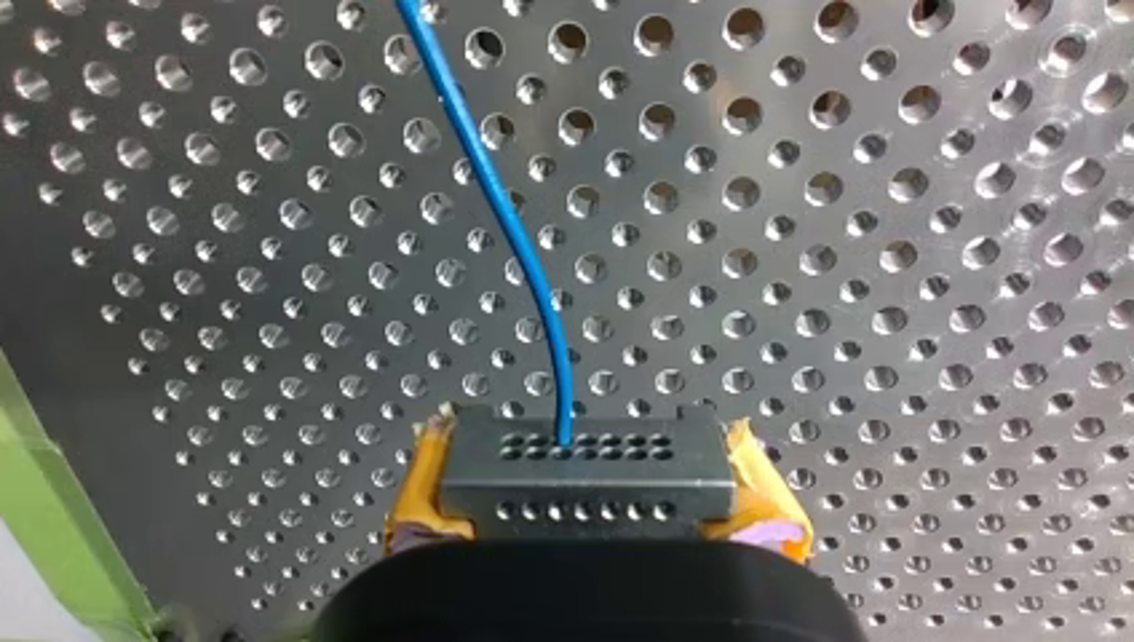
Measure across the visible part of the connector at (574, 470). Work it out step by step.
Real size ≈ 4.1 cm
Endpoints: (445, 470), (731, 470)
Size in the image = 731 - 445 = 286 px
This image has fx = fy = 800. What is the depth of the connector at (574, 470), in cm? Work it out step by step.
Depth = focal length × real size / size in the image = 800 × 4.1 / 286 = 11.5 cm
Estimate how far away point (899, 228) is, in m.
0.21
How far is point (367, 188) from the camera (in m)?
0.22
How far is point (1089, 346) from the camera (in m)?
0.22
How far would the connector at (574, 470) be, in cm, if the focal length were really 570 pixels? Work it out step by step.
Depth = focal length × real size / size in the image = 570 × 4.1 / 286 = 8.2 cm
